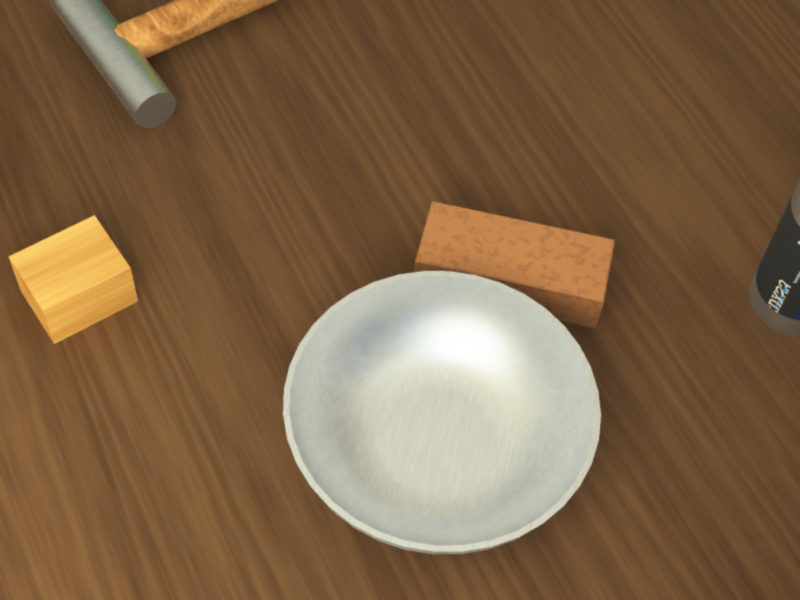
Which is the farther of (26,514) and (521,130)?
(521,130)

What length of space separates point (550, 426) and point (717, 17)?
32.9 centimetres

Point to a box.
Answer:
(521, 258)

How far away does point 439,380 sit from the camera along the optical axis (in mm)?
710

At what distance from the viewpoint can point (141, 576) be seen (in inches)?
25.58

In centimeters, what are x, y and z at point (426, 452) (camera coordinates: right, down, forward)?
(1.3, 7.7, 68.7)

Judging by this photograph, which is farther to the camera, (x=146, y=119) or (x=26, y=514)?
(x=146, y=119)

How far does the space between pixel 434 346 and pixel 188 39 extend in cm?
26.2

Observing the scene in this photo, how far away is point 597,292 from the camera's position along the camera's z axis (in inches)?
28.14

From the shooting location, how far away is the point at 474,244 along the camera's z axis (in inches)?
28.68

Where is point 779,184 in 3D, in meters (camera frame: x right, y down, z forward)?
(0.222, -0.068, 0.795)

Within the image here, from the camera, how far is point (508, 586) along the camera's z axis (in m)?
0.65

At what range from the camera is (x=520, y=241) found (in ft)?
2.40

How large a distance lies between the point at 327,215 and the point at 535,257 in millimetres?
124

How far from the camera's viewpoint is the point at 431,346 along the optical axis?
713mm

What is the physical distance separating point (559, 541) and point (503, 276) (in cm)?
14.2

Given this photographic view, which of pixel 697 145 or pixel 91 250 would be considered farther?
pixel 697 145

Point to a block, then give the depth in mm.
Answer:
(74,279), 702 mm

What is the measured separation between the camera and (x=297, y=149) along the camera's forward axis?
795mm
